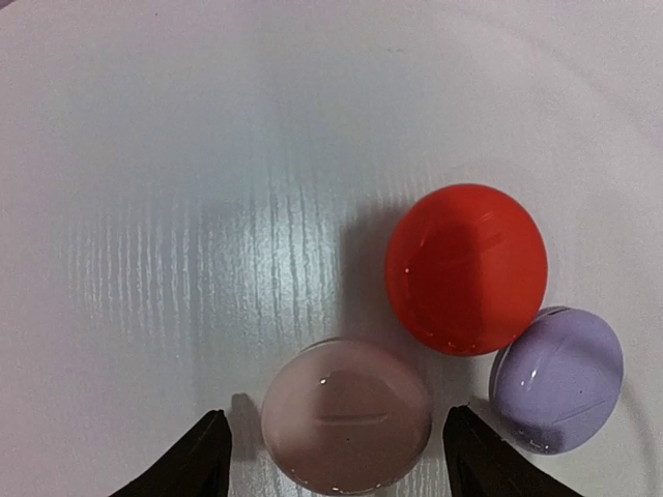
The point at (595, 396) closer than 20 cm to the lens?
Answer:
yes
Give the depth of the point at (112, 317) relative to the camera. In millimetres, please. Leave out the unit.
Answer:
109
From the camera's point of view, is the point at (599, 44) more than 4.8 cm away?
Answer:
yes
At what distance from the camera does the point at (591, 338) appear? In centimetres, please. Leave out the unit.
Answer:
9.1
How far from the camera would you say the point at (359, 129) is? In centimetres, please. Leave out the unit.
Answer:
11.2
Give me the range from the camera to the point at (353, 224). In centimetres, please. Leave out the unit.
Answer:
11.0
